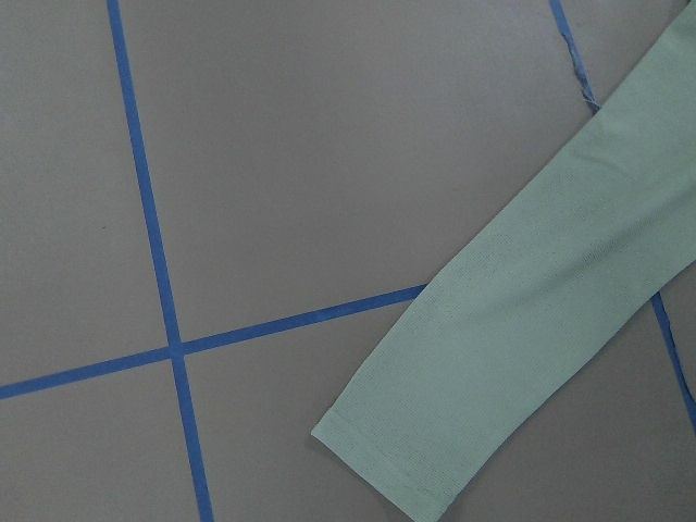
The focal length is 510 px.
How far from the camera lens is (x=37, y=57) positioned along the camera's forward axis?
0.444m

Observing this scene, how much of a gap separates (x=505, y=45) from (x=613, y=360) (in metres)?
0.296

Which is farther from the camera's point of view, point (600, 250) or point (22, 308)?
point (600, 250)

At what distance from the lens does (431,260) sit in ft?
1.409

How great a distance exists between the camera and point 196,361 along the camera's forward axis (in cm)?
40.7

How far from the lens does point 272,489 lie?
39.4cm

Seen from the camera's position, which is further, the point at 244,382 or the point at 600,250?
the point at 600,250

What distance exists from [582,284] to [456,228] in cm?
11.7

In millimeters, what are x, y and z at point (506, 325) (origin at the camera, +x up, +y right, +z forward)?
(-51, 131, 422)

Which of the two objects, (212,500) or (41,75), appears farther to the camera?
(41,75)

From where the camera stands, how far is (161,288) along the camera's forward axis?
0.416m

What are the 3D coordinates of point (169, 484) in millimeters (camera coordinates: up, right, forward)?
(-171, -139, 391)

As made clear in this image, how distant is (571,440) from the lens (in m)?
0.409

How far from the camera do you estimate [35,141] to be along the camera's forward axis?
432 mm

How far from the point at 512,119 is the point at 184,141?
0.953 ft

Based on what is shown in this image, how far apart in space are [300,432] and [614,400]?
25.9cm

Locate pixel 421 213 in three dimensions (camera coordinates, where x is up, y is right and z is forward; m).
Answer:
(0.043, 0.063, 0.436)

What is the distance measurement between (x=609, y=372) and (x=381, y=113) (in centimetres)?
29.3

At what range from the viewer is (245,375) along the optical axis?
0.407 meters

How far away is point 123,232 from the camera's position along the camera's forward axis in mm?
422

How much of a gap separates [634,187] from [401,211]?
0.209 meters
